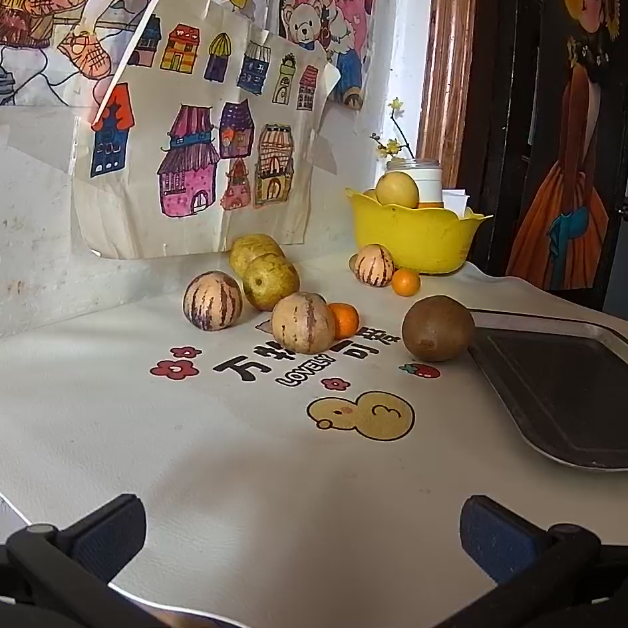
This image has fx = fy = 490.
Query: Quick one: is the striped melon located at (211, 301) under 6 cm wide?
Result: yes
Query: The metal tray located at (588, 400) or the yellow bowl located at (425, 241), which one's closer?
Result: the metal tray
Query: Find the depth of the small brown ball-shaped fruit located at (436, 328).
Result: 36.2 cm
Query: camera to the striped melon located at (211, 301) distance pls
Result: 36.9 cm
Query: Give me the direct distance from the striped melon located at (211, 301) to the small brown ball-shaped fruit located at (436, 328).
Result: 17.2 cm
